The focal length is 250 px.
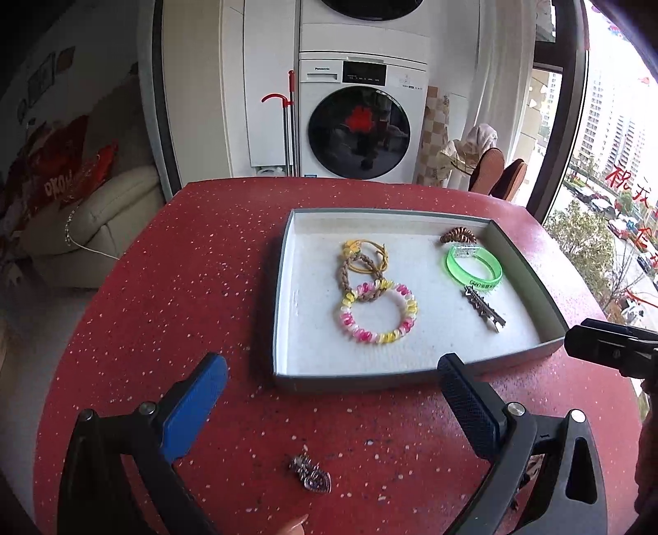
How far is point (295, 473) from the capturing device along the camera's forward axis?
0.442 ft

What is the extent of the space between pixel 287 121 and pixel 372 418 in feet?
3.387

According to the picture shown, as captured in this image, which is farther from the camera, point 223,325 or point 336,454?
point 223,325

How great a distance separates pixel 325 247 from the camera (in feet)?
0.974

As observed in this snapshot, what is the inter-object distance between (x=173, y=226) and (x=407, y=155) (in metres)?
1.168

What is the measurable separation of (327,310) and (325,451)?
0.124 m

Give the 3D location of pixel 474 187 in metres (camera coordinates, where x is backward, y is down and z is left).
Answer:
(-0.816, -0.364, -0.549)

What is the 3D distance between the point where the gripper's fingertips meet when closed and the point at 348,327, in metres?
0.082

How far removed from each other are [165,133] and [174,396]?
1.145m

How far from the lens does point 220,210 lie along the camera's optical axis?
367 millimetres

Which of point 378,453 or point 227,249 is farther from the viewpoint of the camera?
point 227,249

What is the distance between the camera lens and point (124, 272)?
0.871 feet

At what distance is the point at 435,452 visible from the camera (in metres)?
0.143

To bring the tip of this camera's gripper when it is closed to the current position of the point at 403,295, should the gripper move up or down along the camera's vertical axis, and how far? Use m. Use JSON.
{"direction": "up", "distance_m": 0.022}

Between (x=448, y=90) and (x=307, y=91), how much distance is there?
0.714 metres

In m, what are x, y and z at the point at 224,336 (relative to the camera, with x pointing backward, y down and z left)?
(-0.210, 0.049, 0.096)

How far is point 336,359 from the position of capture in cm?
19.8

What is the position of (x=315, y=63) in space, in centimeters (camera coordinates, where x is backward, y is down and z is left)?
(-81.1, -96.3, 7.3)

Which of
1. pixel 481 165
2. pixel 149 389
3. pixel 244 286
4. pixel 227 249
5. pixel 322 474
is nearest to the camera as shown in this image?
pixel 322 474

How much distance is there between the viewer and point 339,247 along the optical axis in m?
0.297

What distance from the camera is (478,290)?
0.253m

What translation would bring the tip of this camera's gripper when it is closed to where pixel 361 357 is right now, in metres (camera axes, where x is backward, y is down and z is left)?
(-0.068, 0.026, -0.024)

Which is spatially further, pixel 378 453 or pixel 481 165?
pixel 481 165

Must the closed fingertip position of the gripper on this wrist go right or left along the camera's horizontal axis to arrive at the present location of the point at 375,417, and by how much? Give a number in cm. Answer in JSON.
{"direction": "right", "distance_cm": 3.2}

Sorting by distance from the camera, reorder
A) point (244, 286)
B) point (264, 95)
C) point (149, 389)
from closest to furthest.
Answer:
point (149, 389)
point (244, 286)
point (264, 95)

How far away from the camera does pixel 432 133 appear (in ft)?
3.584

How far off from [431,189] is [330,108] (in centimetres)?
83.6
